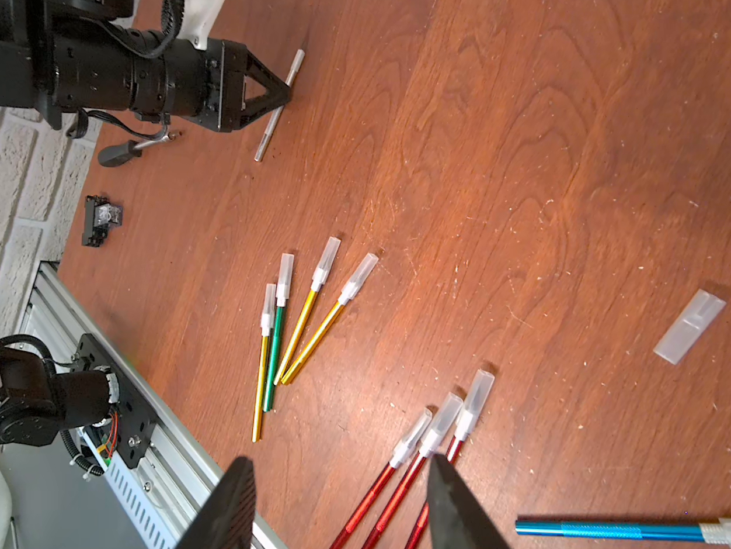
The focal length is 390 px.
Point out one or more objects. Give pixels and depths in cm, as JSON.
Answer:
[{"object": "small black component", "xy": [103, 220], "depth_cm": 53.5}, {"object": "metallic blue knife", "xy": [618, 530], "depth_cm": 24.0}, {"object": "loose translucent whitish plastic cap", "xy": [689, 328], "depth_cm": 23.0}, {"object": "black-handled screwdriver", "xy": [121, 151], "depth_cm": 52.5}]

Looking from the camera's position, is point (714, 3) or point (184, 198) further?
point (184, 198)

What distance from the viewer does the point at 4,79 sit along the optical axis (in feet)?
0.74

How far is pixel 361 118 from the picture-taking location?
0.35m

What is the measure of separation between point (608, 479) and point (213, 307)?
36.9cm

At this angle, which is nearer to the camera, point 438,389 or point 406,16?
point 438,389

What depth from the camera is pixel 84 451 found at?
524 millimetres

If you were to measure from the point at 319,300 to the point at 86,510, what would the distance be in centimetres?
45.4

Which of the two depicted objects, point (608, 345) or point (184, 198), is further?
point (184, 198)

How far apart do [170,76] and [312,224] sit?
0.532 ft

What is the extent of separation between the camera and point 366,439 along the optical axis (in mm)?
326

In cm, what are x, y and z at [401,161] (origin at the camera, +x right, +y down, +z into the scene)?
(2.9, -8.9, 32.8)

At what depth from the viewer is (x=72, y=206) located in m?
0.65

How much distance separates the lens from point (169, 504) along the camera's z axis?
0.43m

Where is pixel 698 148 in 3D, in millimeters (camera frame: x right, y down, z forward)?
(191, -69, 236)

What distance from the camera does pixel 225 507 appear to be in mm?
72

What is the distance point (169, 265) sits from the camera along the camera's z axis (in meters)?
0.47

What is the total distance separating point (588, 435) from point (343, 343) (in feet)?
0.60
